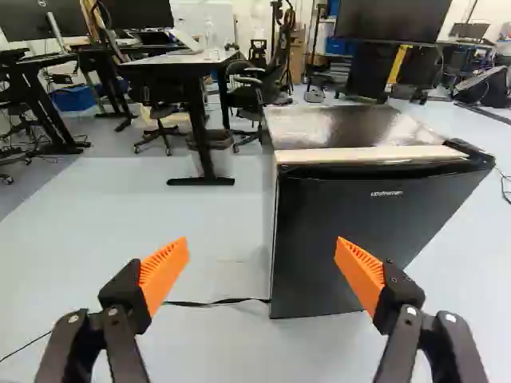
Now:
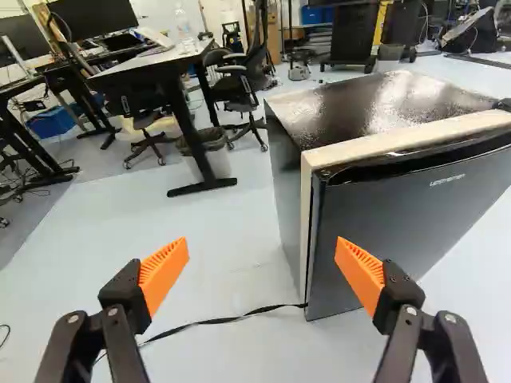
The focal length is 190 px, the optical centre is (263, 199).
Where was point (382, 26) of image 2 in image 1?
[399, 67]
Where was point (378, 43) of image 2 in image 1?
[392, 81]
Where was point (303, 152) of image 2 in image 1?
[275, 151]
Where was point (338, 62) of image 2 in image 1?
[352, 92]
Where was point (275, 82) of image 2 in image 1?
[290, 100]
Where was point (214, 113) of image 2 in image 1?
[227, 117]
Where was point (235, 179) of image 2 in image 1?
[232, 180]
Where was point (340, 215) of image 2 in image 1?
[298, 207]
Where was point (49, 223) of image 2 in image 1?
[51, 188]
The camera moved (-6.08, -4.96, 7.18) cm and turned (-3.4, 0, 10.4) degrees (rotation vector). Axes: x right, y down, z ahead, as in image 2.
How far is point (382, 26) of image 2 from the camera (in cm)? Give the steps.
Same point in image 1: (399, 67)
Lens distortion: too large to triangulate
Estimated depth ≈ 315.4 cm
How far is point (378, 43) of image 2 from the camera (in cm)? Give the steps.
Same point in image 1: (392, 81)
Lens distortion: small
With the camera's turn undone = (392, 81) rotated by (3.4, 0, -10.4) degrees = (372, 42)
Shift in x = 372 - 378 = -6 px, too small to triangulate
Estimated depth ≈ 327.6 cm
